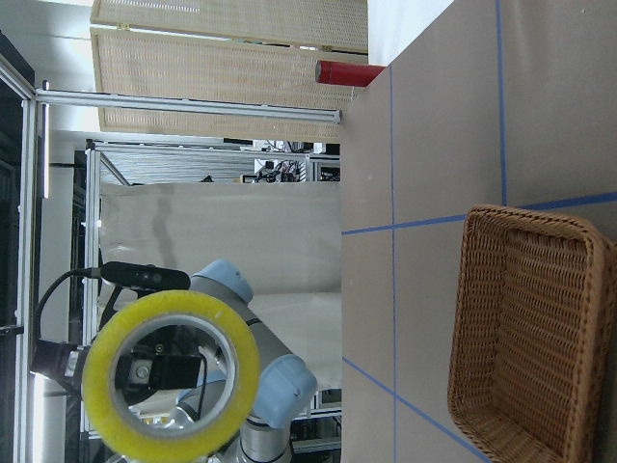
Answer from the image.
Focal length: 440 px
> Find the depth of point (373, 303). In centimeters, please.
112.3 cm from the camera.
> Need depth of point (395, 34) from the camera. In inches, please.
51.3 in, roughly.
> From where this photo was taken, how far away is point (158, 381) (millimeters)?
Somewhere near 410 mm.
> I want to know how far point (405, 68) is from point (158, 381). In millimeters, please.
About 872 mm, straight-line.
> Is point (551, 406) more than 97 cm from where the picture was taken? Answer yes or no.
no
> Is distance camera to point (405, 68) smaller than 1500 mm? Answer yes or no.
yes
